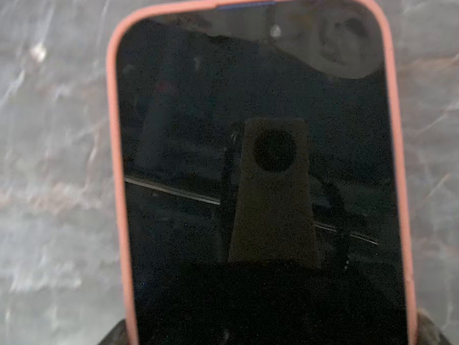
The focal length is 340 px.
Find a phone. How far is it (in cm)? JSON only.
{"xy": [263, 196], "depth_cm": 9.0}
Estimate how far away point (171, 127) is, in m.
0.090
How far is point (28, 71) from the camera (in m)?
0.100
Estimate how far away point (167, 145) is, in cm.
9.0
